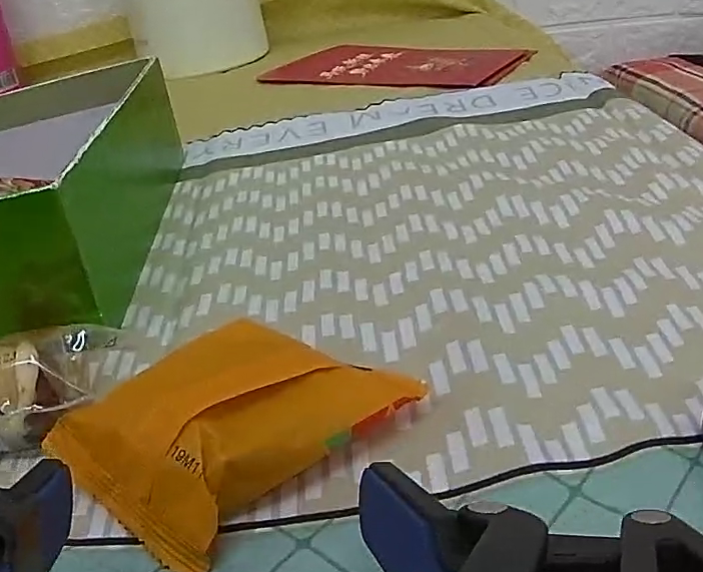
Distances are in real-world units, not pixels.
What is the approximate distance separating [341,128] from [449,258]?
184 millimetres

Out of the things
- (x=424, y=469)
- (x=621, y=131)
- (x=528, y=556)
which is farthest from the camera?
(x=621, y=131)

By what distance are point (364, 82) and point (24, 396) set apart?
0.39 metres

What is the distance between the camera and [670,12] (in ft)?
2.66

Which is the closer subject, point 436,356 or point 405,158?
point 436,356

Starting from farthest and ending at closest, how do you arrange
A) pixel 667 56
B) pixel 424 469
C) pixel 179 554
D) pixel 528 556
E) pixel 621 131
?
pixel 667 56, pixel 621 131, pixel 424 469, pixel 179 554, pixel 528 556

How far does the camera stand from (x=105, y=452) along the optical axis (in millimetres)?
185

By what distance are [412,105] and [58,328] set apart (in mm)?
293

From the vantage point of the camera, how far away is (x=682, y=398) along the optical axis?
209 mm

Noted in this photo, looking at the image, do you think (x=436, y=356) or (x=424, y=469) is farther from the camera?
(x=436, y=356)

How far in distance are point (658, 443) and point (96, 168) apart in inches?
9.07

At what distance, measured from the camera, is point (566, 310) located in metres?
0.26

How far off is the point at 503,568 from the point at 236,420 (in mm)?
118

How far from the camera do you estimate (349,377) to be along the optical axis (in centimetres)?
20.8

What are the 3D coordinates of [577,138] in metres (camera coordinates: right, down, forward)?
(0.126, -0.079, 0.393)

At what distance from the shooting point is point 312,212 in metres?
0.36

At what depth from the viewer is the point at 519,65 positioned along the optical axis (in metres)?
0.53

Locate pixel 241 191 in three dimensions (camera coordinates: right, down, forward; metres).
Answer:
(-0.059, -0.051, 0.398)

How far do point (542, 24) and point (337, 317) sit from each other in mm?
660

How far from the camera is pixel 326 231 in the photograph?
0.34 meters

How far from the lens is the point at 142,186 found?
35.3 cm

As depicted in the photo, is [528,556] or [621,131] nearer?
[528,556]

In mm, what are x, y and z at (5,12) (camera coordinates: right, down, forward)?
(-380, -314, 737)
